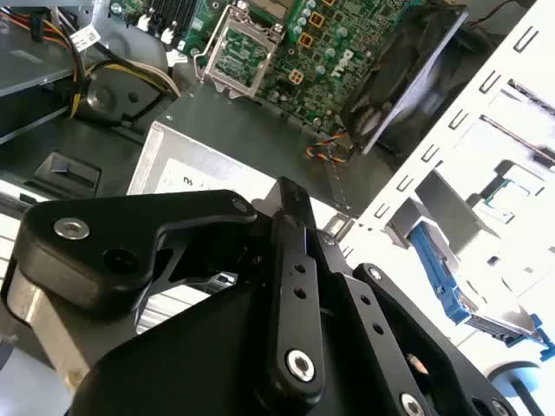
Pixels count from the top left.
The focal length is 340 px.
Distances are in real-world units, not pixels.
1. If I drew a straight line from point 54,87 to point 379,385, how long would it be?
About 0.307 m
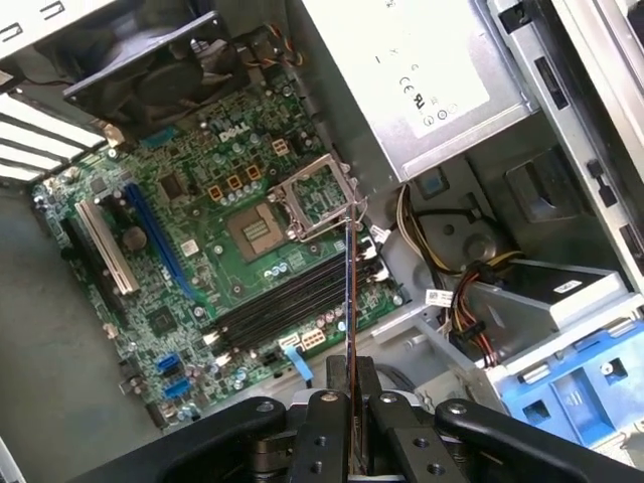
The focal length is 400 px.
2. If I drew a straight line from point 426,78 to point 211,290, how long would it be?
About 0.243 m
